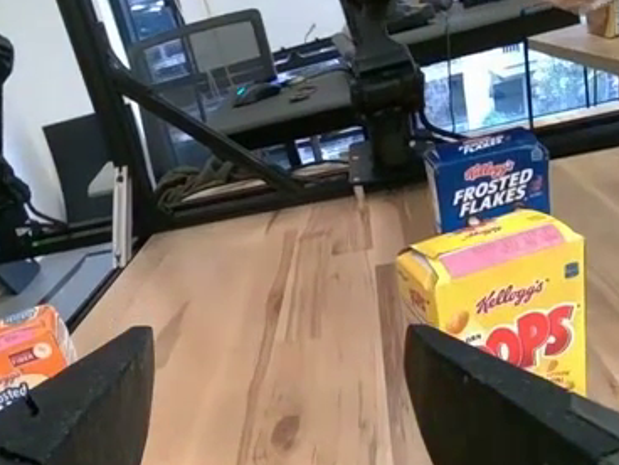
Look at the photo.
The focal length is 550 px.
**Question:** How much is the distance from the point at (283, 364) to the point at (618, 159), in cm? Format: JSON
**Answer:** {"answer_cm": 47.5}

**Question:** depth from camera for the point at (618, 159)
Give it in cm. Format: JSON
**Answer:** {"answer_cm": 66.7}

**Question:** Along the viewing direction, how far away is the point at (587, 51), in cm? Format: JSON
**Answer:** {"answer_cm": 50.6}

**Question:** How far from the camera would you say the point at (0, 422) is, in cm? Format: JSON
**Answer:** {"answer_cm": 6.2}

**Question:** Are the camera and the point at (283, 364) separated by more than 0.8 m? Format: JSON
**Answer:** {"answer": false}

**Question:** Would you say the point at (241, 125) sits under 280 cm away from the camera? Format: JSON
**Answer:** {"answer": true}

